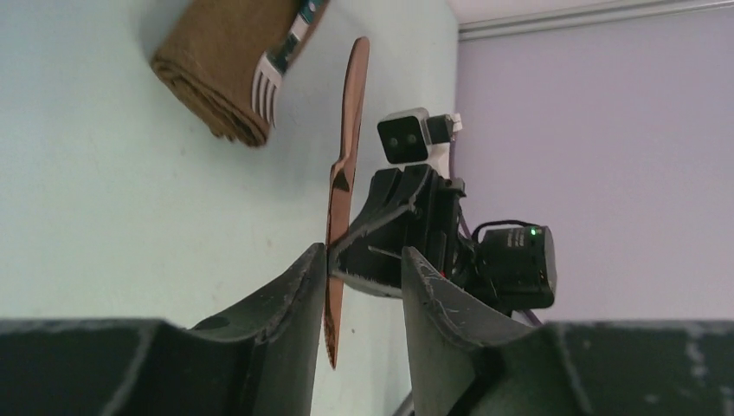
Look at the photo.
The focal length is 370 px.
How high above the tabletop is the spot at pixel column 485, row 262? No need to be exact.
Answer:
159 millimetres
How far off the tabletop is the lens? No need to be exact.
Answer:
211 millimetres
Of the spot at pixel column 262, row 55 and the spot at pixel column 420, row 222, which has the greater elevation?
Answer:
the spot at pixel column 420, row 222
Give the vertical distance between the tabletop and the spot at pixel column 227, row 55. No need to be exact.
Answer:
18 millimetres
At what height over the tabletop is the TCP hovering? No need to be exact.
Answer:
143 millimetres
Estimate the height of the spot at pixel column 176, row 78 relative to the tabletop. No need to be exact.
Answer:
15 millimetres
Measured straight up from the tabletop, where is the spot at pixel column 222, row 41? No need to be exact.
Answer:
20 millimetres
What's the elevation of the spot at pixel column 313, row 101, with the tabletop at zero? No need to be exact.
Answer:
0 millimetres
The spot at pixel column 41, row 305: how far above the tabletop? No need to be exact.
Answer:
0 millimetres
